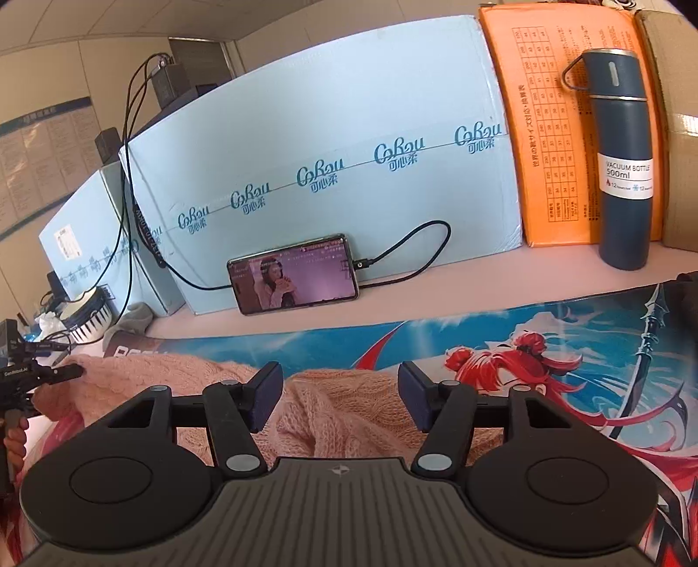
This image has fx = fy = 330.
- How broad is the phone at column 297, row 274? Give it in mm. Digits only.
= 72
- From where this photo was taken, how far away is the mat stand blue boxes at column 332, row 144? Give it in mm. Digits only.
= 316
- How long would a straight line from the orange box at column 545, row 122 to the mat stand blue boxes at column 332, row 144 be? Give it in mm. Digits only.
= 235
